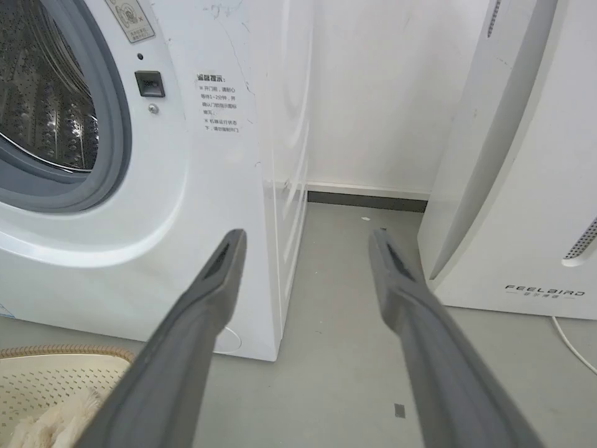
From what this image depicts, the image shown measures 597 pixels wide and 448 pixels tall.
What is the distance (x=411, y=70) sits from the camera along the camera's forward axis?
26.79 inches

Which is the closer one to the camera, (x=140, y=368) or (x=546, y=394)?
(x=140, y=368)

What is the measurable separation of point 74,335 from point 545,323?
0.95 metres

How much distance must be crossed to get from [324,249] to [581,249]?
50.5cm

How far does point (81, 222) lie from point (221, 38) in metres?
0.33

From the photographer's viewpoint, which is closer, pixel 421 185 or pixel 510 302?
pixel 510 302

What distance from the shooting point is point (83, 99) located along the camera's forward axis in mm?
566

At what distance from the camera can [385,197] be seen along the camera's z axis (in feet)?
2.93

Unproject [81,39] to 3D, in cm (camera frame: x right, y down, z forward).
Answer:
(-18.2, -15.5, 25.0)

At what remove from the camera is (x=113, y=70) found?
0.27 metres

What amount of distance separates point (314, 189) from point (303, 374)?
52.7cm

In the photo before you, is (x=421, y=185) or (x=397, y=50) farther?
(x=421, y=185)

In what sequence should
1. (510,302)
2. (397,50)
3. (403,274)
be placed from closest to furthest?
(403,274) → (510,302) → (397,50)

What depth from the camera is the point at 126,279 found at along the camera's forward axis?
438 millimetres

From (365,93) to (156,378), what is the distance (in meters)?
0.78

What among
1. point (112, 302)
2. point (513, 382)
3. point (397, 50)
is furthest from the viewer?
point (397, 50)

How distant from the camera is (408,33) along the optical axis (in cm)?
63.8

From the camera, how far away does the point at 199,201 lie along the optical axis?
322mm

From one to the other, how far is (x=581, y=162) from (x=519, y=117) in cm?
9.7

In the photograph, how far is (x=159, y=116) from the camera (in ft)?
0.95

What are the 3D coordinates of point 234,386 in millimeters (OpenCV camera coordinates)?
(-112, 284, 537)

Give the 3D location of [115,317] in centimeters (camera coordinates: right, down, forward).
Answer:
(-31.2, 15.9, 52.3)

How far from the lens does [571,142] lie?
0.37m
